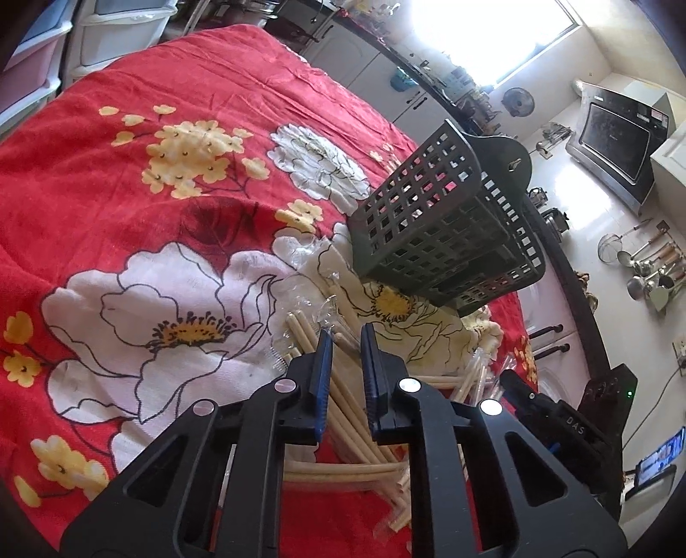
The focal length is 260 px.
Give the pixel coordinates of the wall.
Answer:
[620,319]

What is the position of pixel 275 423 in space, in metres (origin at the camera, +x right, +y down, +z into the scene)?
(-0.018, 0.040, 0.061)

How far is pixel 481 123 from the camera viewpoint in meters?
1.77

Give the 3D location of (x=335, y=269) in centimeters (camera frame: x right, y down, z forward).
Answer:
(-0.5, -0.3, 17.6)

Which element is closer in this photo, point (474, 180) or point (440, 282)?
point (474, 180)

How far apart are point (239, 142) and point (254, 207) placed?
0.07 meters

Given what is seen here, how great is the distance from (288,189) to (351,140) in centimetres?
16.6

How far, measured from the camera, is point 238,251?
0.455ft

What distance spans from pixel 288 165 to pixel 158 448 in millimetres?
210

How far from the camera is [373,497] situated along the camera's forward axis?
0.365 ft

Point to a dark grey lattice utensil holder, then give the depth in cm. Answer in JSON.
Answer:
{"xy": [446, 240], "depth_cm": 17.0}

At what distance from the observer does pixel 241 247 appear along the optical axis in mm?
142

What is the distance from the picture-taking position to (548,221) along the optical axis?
0.93 metres

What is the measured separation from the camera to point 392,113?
156.6cm

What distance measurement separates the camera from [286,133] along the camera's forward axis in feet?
0.73

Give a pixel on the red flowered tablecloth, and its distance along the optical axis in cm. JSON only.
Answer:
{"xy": [127, 171], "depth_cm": 11.0}

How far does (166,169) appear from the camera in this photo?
12.9 cm

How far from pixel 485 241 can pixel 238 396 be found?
182 millimetres

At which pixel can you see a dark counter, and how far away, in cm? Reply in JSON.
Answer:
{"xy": [570, 274], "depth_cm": 48.7}

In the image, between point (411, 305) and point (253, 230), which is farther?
point (411, 305)

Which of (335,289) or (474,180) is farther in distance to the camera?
(335,289)
